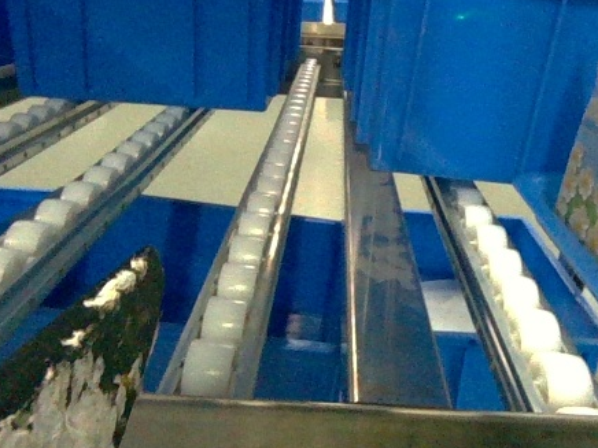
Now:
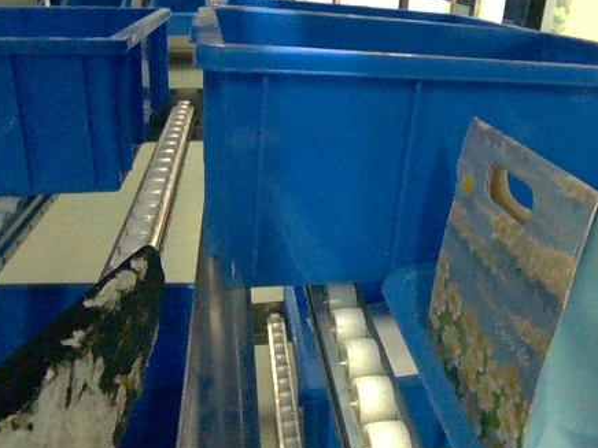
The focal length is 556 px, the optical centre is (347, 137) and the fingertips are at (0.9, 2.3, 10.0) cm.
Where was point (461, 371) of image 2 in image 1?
[587, 242]
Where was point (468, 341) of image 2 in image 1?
out of view
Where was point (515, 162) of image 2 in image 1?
out of view
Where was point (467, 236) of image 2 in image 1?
out of view
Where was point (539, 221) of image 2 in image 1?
out of view
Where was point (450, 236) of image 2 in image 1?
[586, 128]
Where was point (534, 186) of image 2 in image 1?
out of view
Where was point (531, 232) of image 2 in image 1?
out of view
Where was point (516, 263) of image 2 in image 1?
out of view
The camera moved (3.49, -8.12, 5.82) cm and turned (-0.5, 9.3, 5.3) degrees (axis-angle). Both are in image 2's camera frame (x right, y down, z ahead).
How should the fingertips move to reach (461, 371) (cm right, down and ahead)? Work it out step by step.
In image 1: (587, 242)
Lens distortion: small
Without the rotation = (587, 242) rotated by (0.5, -9.3, -5.3) degrees = (494, 214)
Disparity in y = 214 − 371 = -157 px
Pixels from centre = 214 − 137 = 77 px
Depth = (focal length × move down − pixels from centre × move ahead) / disparity = (556 × (-8.12) − 77 × 5.82) / (-157) = (-4514.72 − 448.14) / (-157) = -4962.86 / (-157) = 31.6 cm
Right of the camera ≈ 6.5 cm
Down from the camera ≈ 13.5 cm
From the fingertips = (right, down, depth) − fingertips = (6.5, 13.5, 31.6) − (0.9, 2.3, 10.0) = (5.6, 11.2, 21.6) cm
If I closed now, would that point be between the fingertips? no
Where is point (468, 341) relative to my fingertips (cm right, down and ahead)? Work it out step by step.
In image 1: out of view, so can't triangulate
Estimated depth ≈ 30.3 cm
Right of the camera ≈ 6.6 cm
Down from the camera ≈ 11.3 cm
From the fingertips = (right, down, depth) − fingertips = (6.6, 11.3, 30.3) − (0.9, 2.3, 10.0) = (5.7, 9.0, 20.3) cm
If I closed now, would that point be between the fingertips? no
